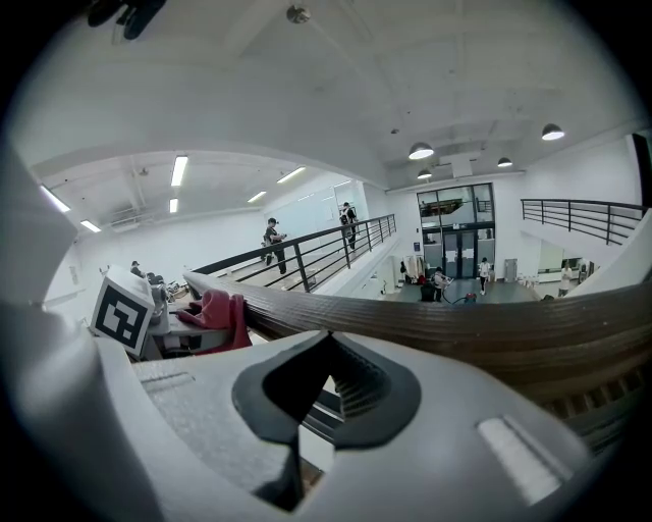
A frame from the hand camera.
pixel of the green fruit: not found
